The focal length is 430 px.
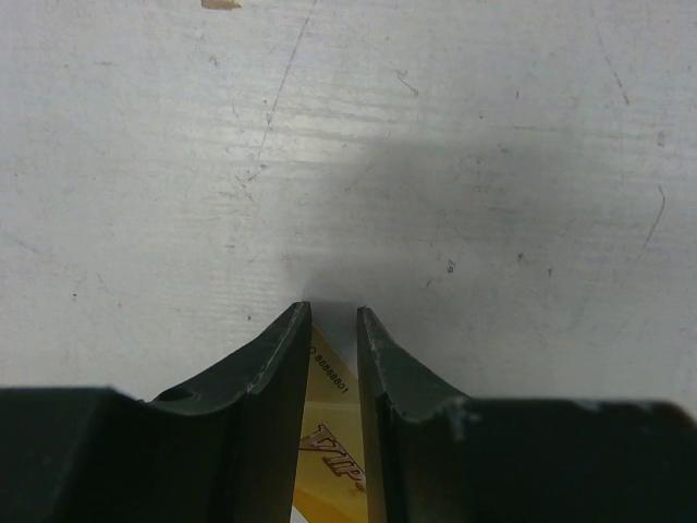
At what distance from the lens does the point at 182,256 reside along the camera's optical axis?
0.151 meters

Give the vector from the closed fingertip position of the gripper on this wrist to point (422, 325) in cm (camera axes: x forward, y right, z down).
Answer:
(0.2, 3.2, 0.4)

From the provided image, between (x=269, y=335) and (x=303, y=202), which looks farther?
(x=303, y=202)

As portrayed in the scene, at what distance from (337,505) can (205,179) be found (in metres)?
0.134

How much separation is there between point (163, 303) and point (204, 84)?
7.7 centimetres

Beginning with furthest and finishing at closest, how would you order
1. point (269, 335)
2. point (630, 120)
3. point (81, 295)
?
point (81, 295), point (630, 120), point (269, 335)

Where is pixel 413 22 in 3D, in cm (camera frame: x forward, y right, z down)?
(13.1, 2.1, -7.5)

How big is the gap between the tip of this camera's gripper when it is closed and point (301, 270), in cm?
1.9

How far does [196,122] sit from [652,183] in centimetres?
15.1

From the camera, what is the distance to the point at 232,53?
0.446 feet

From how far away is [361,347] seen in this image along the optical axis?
0.390 ft

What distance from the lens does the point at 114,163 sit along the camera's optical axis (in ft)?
0.476

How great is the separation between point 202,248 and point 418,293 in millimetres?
77

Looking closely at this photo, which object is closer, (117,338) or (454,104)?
(454,104)

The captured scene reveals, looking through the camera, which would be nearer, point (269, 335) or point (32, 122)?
point (269, 335)

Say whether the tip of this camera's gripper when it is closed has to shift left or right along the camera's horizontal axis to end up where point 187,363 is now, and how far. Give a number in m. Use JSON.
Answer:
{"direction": "left", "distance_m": 0.054}

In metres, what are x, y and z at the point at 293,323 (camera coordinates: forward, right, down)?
(0.123, -0.015, 0.016)

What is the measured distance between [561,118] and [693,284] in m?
0.073

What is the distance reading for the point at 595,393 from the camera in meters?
0.154

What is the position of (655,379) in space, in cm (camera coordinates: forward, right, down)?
(15.1, 11.1, 4.1)

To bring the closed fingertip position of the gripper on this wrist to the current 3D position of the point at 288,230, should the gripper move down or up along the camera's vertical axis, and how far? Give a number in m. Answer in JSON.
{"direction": "up", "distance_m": 0.029}

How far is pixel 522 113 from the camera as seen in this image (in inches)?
5.33

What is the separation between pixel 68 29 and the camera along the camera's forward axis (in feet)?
0.449

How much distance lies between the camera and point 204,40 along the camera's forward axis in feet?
0.445

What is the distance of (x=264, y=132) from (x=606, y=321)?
0.439ft

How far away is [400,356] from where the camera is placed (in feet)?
0.319

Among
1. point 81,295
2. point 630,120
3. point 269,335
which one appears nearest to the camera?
point 269,335
